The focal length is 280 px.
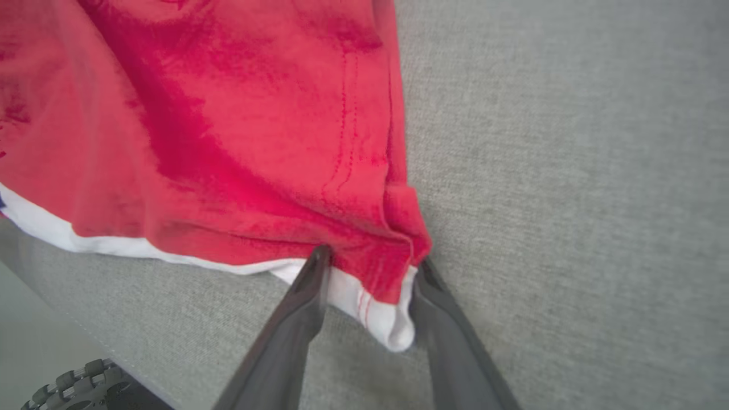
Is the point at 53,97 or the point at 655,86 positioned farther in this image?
the point at 53,97

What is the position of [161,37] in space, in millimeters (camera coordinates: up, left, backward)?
(98, 105, -140)

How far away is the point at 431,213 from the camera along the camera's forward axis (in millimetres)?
97

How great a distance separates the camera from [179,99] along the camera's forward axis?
13.4cm

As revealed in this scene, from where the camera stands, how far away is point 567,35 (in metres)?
0.093

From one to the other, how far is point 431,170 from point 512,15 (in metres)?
0.067

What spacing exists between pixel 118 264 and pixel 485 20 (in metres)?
0.200

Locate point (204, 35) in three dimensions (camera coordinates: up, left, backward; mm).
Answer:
(94, 78, -133)

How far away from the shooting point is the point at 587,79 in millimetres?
88

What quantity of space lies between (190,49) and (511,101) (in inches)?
5.91

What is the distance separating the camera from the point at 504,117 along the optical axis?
0.096 m

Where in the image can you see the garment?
[199, 114]

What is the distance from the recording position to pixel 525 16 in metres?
0.100

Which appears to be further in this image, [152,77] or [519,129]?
[152,77]

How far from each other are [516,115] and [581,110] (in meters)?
0.019

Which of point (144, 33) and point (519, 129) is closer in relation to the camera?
point (519, 129)

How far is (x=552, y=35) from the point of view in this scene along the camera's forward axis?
9.4 cm

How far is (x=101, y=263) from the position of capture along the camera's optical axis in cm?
14.2
